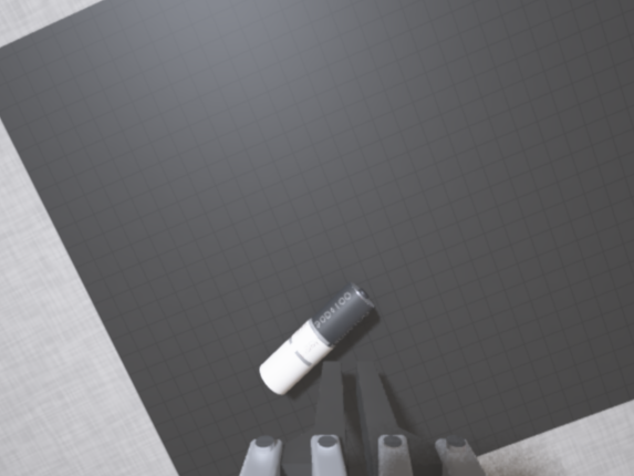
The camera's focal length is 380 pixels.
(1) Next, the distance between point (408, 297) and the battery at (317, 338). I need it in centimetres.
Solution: Somewhere around 4.1 cm.
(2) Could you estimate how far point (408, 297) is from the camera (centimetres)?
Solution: Roughly 15.5 cm.
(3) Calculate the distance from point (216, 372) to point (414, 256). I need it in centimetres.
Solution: Approximately 9.6 cm.
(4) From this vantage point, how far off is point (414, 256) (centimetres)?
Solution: Around 15.2 cm.
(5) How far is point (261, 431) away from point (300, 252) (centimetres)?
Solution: Best guess: 7.9 cm.
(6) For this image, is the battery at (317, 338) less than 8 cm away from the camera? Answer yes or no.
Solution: No.
